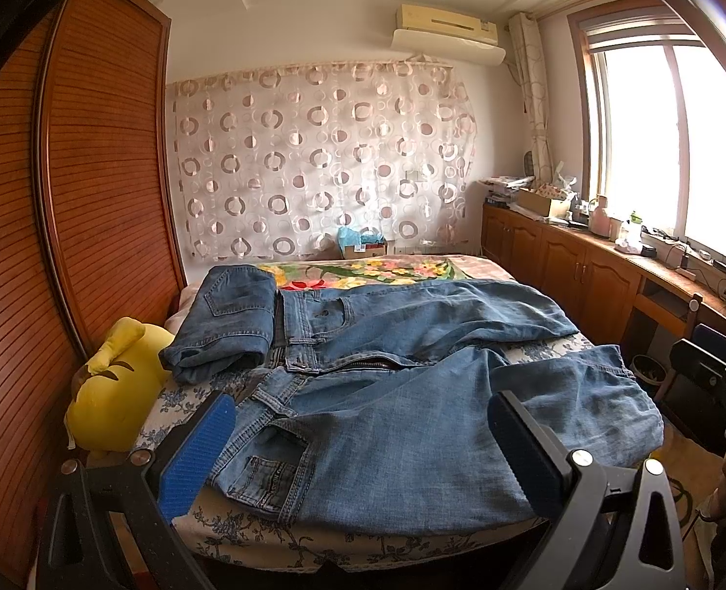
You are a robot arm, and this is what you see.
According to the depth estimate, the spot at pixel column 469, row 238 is two thousand two hundred eighty-six millimetres from the camera.
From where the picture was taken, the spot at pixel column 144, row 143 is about eight hundred forty millimetres away.
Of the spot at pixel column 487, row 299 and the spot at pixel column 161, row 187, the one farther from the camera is the spot at pixel column 161, row 187.
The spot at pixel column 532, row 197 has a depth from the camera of one thousand six hundred eighty-two millimetres.
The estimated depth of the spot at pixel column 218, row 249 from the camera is two thousand seventy-three millimetres.
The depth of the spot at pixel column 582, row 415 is two hundred fifty-seven millimetres.
